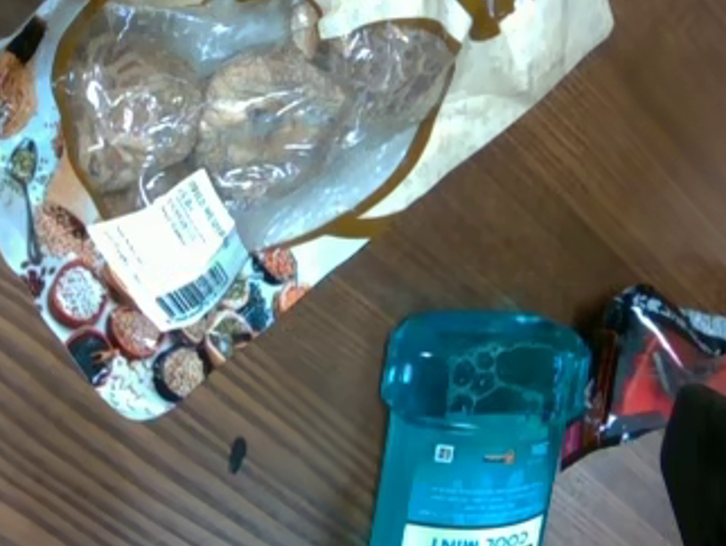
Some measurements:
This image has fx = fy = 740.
the white barcode sticker at 172,247 physical width:
3.7 centimetres
the white barcode sticker at 172,247 observed depth:
21.5 centimetres
